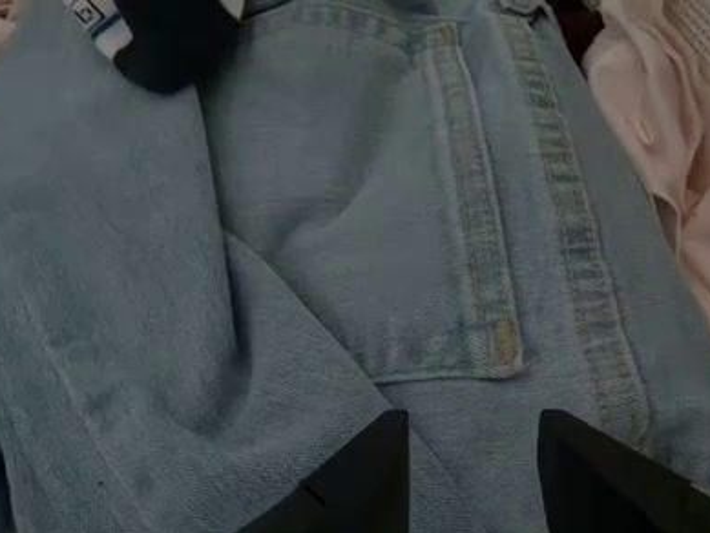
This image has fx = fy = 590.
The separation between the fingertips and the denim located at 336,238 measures 94 millimetres.
